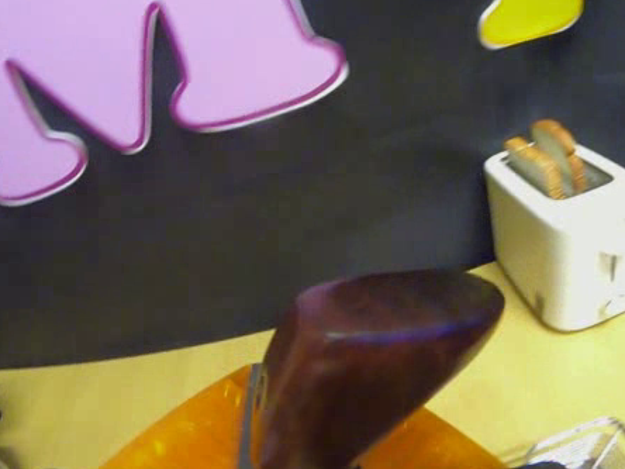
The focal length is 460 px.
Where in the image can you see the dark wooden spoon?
(363, 373)

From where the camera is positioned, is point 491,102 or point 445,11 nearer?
point 445,11

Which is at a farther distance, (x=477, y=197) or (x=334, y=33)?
(x=477, y=197)

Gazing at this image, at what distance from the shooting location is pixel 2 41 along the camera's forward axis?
26.7 cm

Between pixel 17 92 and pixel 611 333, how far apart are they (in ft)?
2.06

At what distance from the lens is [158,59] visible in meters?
0.32

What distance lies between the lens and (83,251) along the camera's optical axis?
0.43 m

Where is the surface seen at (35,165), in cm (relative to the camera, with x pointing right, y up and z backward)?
(-24.9, 6.3, -34.8)

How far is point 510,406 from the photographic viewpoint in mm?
379

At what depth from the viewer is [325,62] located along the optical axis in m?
0.35

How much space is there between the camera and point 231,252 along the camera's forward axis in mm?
481

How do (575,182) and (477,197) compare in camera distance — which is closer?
(575,182)

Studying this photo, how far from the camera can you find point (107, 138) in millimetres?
350

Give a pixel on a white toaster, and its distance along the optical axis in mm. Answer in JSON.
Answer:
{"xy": [567, 233], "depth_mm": 360}

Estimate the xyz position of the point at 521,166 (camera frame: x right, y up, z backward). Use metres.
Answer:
(0.230, 0.076, -0.452)

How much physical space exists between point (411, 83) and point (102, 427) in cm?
58.3

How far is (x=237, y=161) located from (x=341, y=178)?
0.11 meters

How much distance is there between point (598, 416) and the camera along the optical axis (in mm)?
322

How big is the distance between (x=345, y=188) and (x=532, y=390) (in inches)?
12.02
